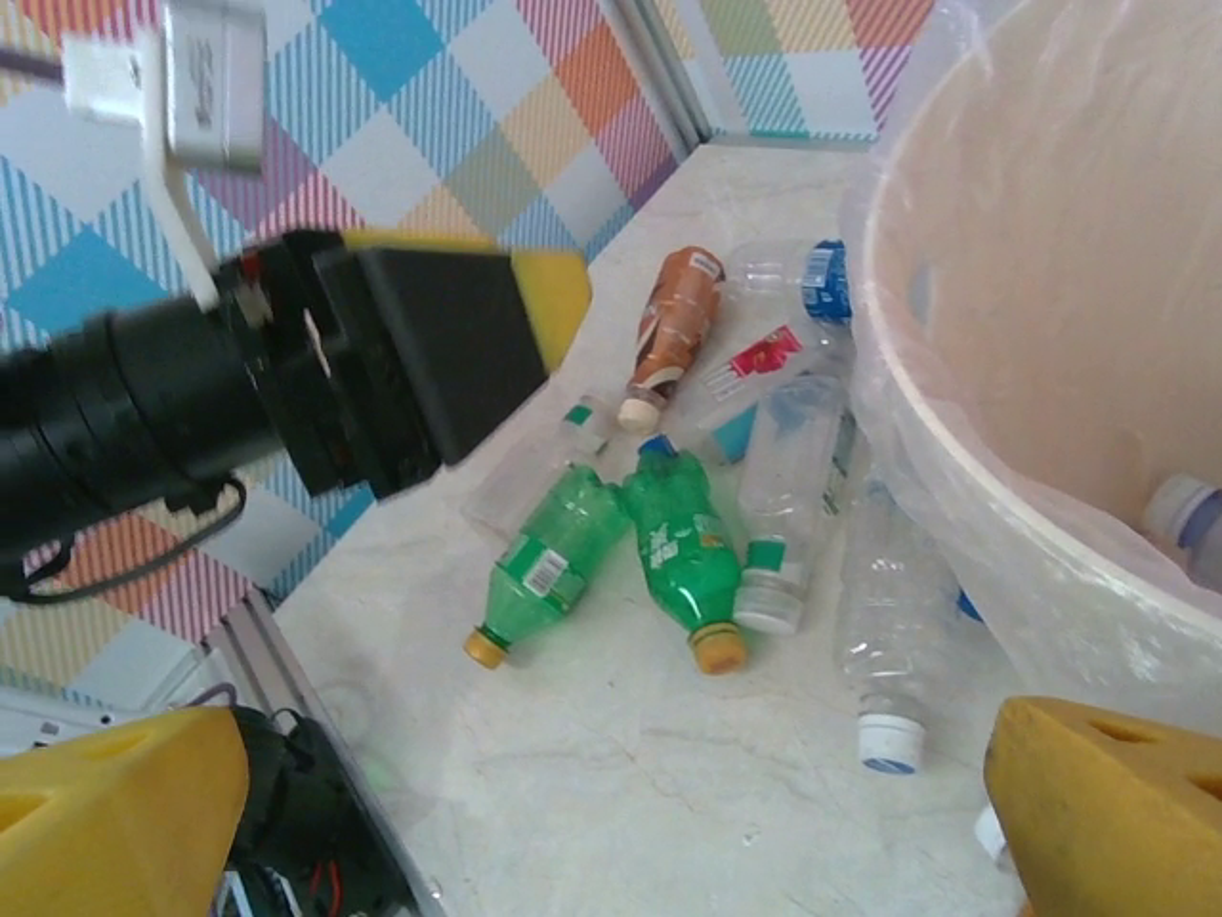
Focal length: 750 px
I'm wondering whether the green bottle at 690,562 is less wide than 4 in. (yes/no)
Yes
Longest visible extent of the pale plastic bottle at 799,447? (in inches) A rough figure will do.
My estimate is 7 in.
I'd like to know the width of the pale plastic bottle at 799,447. (in inches) A rough figure will do.
Just about 2 in.
